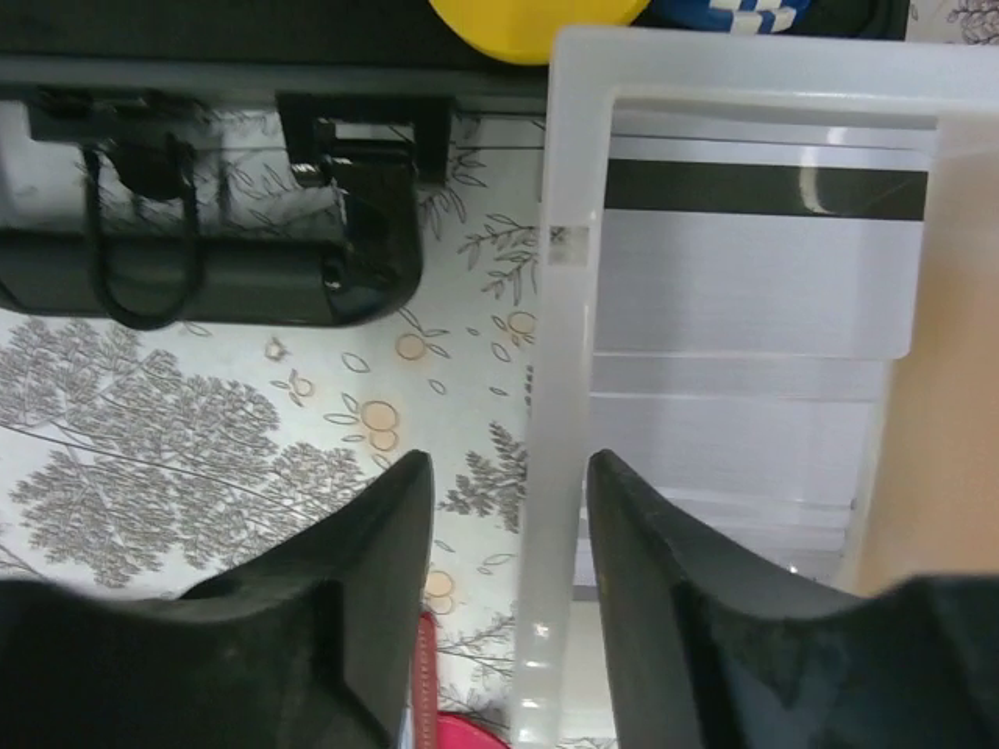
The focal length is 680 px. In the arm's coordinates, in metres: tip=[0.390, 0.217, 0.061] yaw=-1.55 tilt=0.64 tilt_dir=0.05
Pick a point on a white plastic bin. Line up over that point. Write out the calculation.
White plastic bin: pixel (962, 459)
Going straight down, the gripper lands at: (514, 398)
Gap right in the picture ≈ 0.115 m
Gap up in the picture ≈ -0.006 m
Picture right, in the arm's axes = (cos(yaw), sin(yaw)) = (cos(-1.55), sin(-1.55)) = (0.021, -1.000)
Picture up, in the arm's axes = (-sin(yaw), cos(yaw)) = (1.000, 0.021)
Move = gap right * picture right + gap up * picture up = 0.115 * (0.021, -1.000) + (-0.006) * (1.000, 0.021) = (-0.004, -0.115) m
Goal = tip + move = (0.390, 0.217) + (-0.004, -0.115) = (0.386, 0.102) m
Distance to move = sqrt((-0.004)^2 + (-0.115)^2) = 0.115 m
Already lined up (within 0.02 m)? 0.115 >= 0.02, so no
